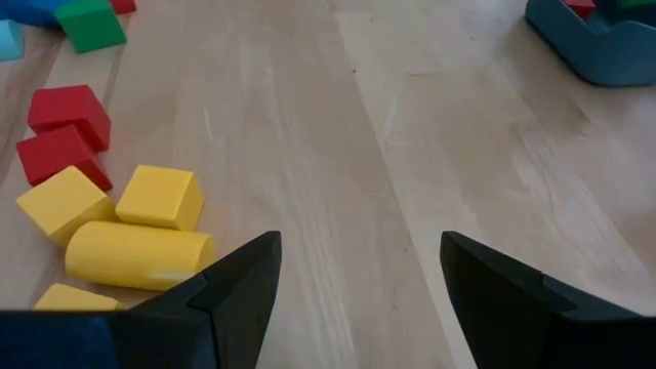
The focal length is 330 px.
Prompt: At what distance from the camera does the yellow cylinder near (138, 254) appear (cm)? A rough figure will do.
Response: 15 cm

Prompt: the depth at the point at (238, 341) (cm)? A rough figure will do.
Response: 7 cm

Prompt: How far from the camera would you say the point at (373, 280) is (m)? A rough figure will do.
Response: 0.18 m

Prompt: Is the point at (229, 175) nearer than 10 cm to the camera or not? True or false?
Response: False

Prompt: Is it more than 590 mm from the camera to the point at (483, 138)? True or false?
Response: False

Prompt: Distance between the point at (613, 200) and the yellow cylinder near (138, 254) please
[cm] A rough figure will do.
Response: 30 cm

